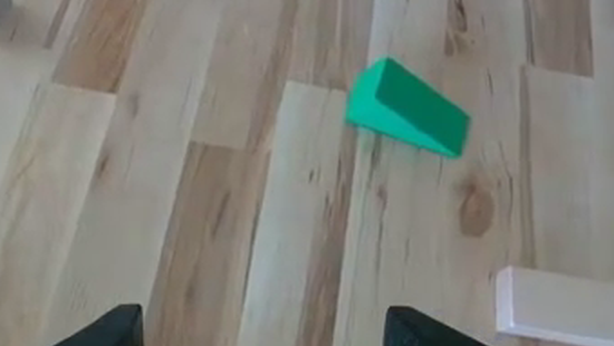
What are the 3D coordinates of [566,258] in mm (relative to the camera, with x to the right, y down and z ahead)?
(130, 44, 317)

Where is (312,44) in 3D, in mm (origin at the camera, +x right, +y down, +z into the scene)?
(1, -74, 353)

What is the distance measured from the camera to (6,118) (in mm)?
296

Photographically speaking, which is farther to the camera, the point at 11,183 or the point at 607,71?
the point at 607,71

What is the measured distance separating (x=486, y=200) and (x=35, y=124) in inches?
9.51

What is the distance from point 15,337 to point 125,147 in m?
0.111

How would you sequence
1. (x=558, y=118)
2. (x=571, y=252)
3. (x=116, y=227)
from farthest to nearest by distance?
(x=558, y=118), (x=571, y=252), (x=116, y=227)

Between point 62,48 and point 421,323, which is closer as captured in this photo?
point 421,323

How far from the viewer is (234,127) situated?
319 mm

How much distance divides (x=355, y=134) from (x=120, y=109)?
12.8 centimetres

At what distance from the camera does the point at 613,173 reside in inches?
13.65

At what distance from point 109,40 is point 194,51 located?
49 mm

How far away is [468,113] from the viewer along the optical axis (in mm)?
349

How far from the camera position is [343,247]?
0.298 m

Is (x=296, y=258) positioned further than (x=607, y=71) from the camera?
No

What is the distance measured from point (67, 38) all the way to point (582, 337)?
0.306 metres

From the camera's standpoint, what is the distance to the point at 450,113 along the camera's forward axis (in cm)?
33.7

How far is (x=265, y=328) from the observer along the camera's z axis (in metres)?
0.271

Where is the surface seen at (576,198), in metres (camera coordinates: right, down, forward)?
(0.141, 0.015, 0.335)

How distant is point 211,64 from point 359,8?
9.9 cm

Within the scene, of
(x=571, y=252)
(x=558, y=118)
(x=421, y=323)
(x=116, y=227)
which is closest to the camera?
(x=421, y=323)

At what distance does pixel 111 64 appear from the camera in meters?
0.323

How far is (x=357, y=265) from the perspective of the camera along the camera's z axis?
29.4 centimetres
